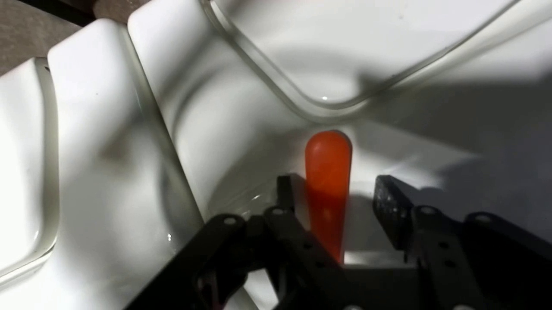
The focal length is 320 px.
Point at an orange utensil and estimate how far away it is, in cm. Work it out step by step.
Pixel: (328, 151)
Edge pixels: (307, 194), (347, 197)
Size in pixels = sqrt((347 - 307)^2 + (197 - 194)^2) = 40 px
True size ≈ 2.0 cm
Distance = focal length * true size / size in pixels = 320 * 2.0 / 40 = 16.0 cm
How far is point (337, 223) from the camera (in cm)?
16.2
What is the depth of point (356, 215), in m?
0.173
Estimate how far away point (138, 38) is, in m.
0.206
